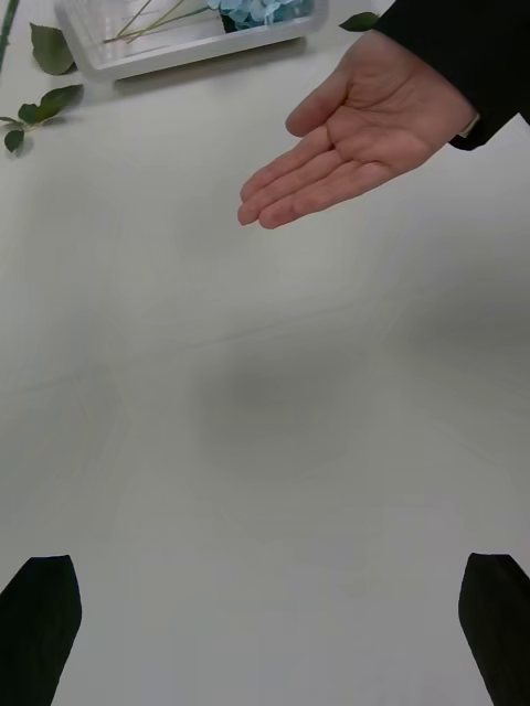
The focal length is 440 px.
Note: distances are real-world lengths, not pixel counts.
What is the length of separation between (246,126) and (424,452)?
0.474m

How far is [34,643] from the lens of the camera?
79 millimetres

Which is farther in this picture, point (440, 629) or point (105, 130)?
point (105, 130)

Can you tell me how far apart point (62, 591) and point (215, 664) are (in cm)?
30.4

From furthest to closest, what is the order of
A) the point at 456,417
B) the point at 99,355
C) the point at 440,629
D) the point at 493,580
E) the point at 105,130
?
the point at 105,130
the point at 99,355
the point at 456,417
the point at 440,629
the point at 493,580

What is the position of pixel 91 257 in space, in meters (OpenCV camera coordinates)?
(-0.201, -0.116, 0.518)

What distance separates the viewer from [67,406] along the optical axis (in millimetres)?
438

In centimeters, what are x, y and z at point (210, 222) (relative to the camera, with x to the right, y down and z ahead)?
(-5.9, -15.8, 51.9)

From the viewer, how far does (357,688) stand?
0.314 metres

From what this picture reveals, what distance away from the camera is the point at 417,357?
0.416 meters

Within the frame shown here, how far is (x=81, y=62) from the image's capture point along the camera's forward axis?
60.4cm

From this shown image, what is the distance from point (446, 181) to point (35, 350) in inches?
19.86

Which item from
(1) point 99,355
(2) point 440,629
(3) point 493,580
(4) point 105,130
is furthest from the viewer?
(4) point 105,130

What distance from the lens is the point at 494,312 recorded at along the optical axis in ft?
1.398

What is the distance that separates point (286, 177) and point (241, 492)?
26.1 cm

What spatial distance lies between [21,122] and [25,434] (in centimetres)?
49.3

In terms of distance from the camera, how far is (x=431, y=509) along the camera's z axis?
0.359 meters

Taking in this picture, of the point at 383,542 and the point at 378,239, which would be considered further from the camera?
the point at 378,239

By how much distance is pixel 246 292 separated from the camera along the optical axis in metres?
0.470

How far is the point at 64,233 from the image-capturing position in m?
0.540

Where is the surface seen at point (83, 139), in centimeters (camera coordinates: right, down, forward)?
(-25.1, -30.7, 61.3)

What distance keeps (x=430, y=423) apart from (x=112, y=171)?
19.77 inches
